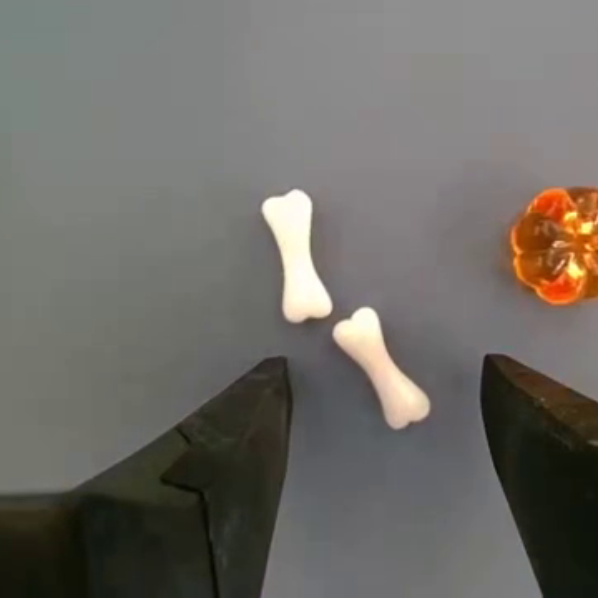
Is the orange pumpkin near [570, 245] left or right of the gripper, and by how much (centimetres)?
Answer: right by 3.8 cm
Along the approach direction, how far is the orange pumpkin near [570, 245] past the fingertips (centimetres)?
Answer: 0.8 cm
